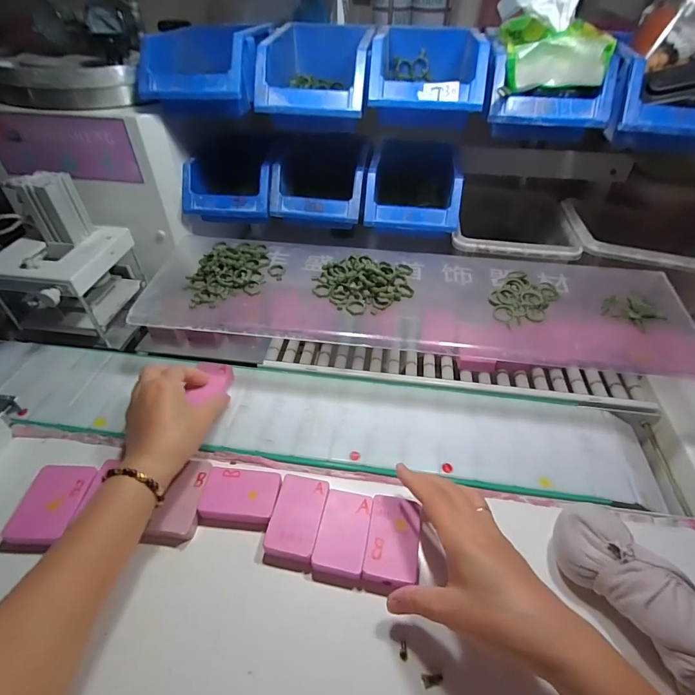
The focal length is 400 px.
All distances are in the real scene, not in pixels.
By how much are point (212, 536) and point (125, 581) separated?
2.93 inches

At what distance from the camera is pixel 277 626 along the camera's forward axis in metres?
0.363

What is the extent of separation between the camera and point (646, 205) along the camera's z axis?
0.589 meters

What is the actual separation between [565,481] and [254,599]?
1.048ft

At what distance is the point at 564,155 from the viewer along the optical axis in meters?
0.585

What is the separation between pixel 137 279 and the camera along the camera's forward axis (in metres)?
0.621

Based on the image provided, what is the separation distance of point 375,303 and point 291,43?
0.377 metres

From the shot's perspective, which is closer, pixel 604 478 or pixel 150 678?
pixel 150 678

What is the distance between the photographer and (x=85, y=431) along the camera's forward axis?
439 mm

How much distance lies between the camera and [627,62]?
41.2cm

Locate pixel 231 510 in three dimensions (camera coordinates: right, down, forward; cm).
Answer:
(-10.6, 14.9, 36.7)

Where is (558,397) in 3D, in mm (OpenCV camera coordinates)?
(254, 60, 481)

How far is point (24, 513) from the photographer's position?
358 millimetres

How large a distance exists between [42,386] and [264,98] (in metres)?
0.422

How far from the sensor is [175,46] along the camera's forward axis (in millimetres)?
495

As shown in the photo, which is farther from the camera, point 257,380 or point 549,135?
point 549,135

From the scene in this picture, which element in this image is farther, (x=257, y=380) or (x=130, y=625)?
(x=257, y=380)

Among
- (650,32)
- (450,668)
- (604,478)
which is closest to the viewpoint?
(450,668)

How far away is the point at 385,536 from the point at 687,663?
0.217 meters

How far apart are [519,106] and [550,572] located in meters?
0.464

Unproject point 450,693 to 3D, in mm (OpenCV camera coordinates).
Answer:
(75, 252, 291)

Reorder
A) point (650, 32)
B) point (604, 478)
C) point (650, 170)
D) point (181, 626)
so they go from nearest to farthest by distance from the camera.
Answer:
point (181, 626), point (604, 478), point (650, 32), point (650, 170)

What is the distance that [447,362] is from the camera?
0.528 metres
